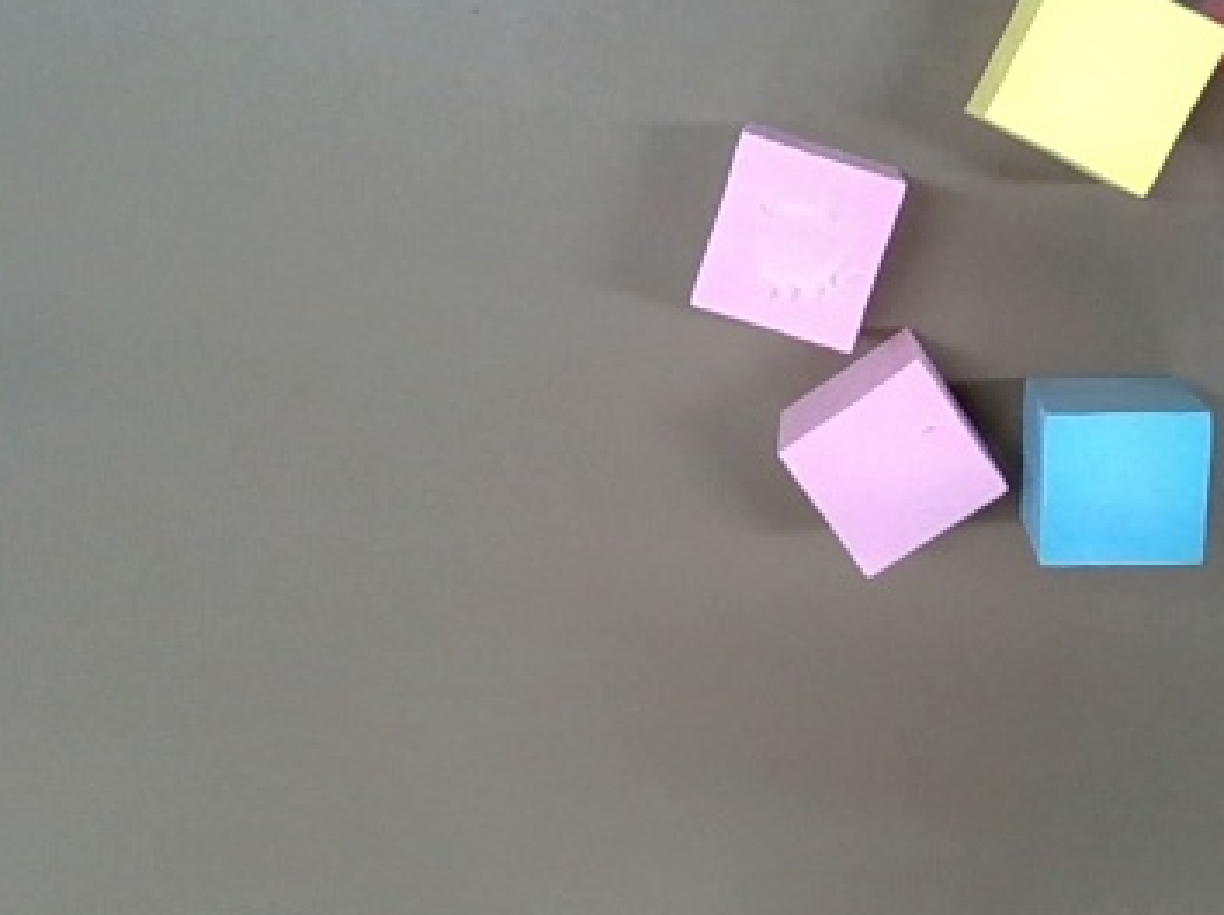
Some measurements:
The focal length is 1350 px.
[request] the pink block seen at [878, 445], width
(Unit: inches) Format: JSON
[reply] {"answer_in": 2.5}
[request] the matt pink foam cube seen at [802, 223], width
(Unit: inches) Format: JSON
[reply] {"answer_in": 2.3}
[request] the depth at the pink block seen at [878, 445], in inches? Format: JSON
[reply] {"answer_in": 19.3}
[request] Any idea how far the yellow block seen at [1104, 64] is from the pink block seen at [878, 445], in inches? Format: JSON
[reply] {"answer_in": 6.0}
